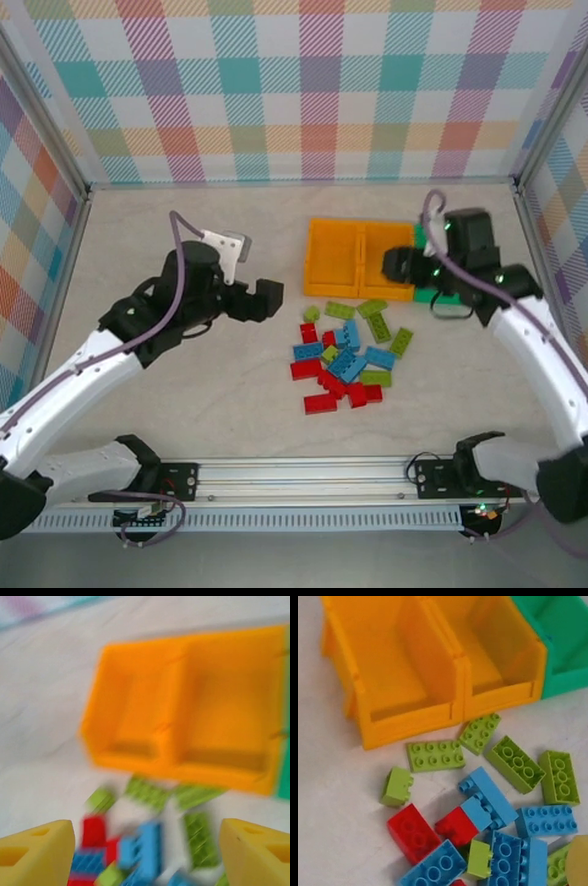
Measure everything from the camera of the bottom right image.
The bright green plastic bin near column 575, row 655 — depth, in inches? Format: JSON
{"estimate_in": 20.9}

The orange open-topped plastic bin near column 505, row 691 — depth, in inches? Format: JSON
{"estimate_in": 16.8}

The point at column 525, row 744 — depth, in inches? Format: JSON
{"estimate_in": 18.1}

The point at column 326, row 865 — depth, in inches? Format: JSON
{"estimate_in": 12.4}

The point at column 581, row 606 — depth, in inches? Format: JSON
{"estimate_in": 19.8}

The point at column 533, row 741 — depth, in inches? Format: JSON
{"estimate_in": 18.4}

